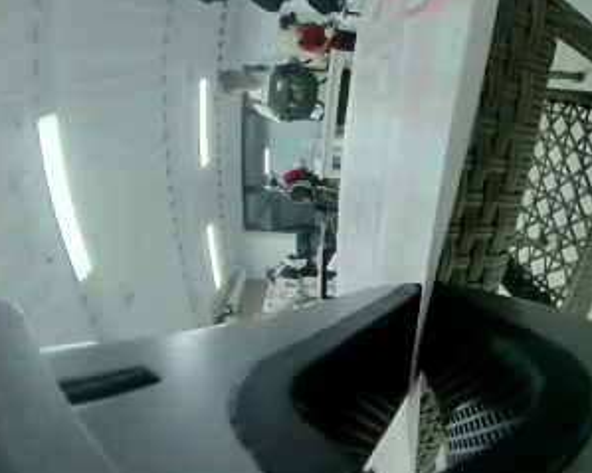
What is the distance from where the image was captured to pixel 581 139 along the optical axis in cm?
28.0

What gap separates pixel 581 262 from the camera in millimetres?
311

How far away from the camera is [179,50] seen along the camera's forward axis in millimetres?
3664

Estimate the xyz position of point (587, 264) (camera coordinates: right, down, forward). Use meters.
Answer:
(0.401, 0.076, 0.309)

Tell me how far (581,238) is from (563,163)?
0.418ft

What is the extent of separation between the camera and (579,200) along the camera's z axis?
30.5 centimetres

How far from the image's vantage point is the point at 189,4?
11.301ft

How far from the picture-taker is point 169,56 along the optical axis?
3509mm

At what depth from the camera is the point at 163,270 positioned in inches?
174.93

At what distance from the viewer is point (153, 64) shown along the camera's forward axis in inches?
128.95

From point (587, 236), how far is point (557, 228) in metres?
0.069

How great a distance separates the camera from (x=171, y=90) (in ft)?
12.451

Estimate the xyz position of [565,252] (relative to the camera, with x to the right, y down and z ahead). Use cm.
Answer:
(41.9, 5.9, 36.5)

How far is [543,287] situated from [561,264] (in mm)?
63

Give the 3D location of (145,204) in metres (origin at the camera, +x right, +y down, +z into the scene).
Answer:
(-1.851, -0.299, 3.839)
